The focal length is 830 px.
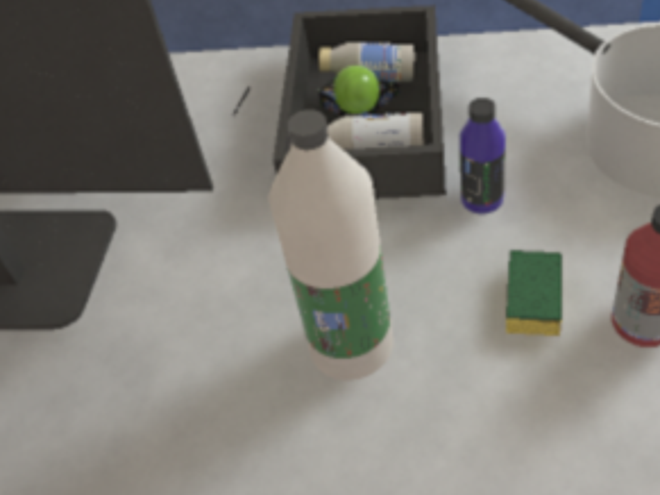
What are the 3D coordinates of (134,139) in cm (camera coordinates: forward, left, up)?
(82.9, 18.6, 10.6)

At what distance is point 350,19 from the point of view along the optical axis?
1.153 meters

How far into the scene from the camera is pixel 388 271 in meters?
0.942

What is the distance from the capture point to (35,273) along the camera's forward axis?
1.000m

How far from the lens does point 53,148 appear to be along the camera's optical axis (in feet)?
2.794

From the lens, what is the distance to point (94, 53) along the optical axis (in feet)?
2.465

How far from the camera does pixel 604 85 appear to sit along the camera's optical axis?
1028 mm

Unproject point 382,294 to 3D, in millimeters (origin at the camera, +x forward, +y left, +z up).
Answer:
(793, -51, -44)

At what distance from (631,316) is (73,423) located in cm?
56.5

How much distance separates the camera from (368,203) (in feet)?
2.285

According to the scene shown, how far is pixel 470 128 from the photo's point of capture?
89.5cm

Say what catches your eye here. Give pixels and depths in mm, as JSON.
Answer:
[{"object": "sponge", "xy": [534, 294], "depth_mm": 853}, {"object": "bottle", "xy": [332, 250], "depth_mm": 703}]
